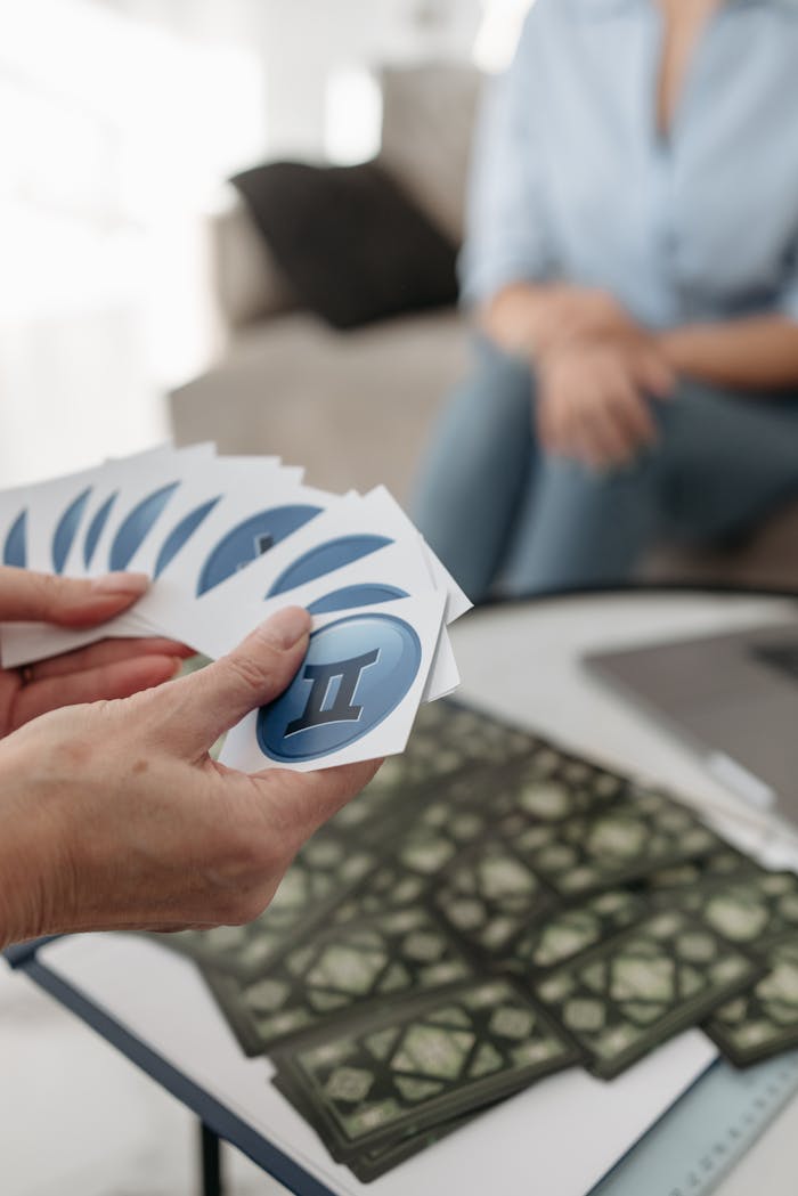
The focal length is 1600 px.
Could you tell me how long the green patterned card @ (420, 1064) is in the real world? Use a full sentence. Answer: In the real world, the longest dimension of the green patterned card @ (420, 1064) is about 10.2 cm.
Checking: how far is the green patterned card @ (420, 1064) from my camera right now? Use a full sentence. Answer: The depth at the green patterned card @ (420, 1064) is 59.4 cm.
